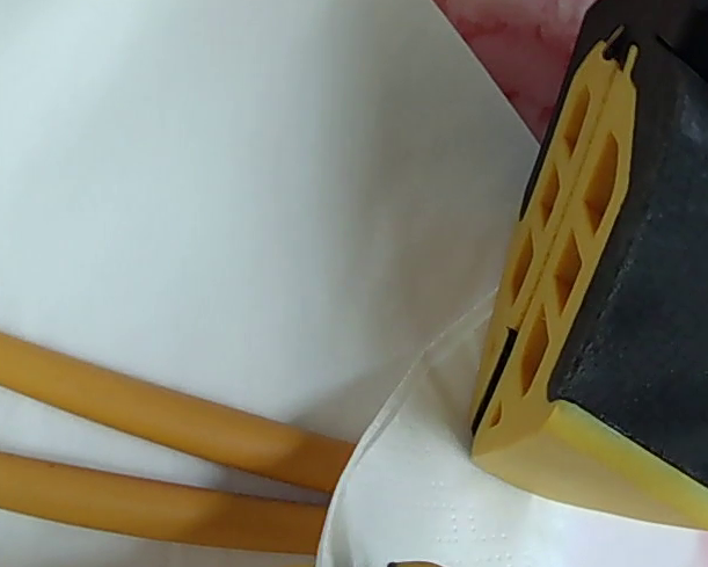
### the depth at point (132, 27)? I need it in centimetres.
11.6 cm or so.

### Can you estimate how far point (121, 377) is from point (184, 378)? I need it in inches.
Looks like 0.4 in.

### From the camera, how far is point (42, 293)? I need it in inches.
4.3 in, roughly.

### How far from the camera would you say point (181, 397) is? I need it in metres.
0.110 m from the camera.

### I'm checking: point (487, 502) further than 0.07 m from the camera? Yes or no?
yes

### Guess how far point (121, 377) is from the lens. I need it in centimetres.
10.8 cm from the camera.

